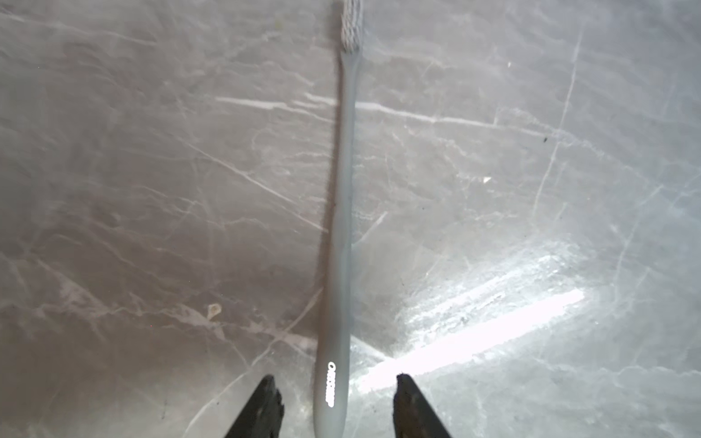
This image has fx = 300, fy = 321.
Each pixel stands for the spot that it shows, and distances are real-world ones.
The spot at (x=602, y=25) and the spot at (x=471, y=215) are 0.092 m apart.
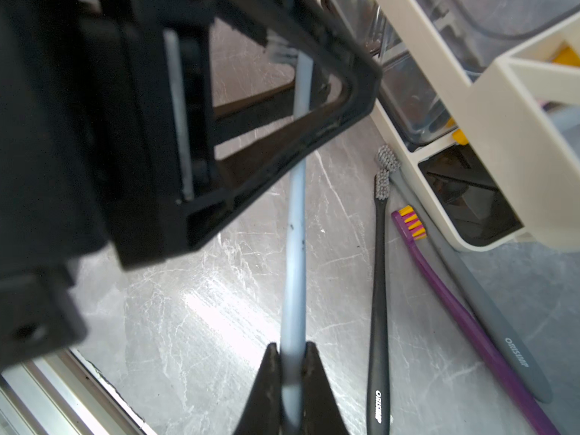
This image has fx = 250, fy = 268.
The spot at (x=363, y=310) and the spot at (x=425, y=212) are 0.082 m apart.
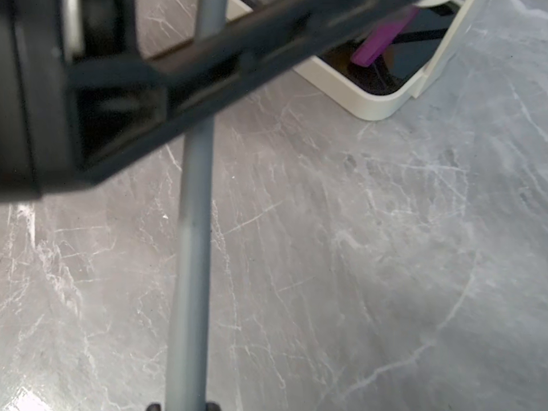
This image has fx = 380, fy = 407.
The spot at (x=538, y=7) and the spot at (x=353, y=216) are 0.166 m apart.
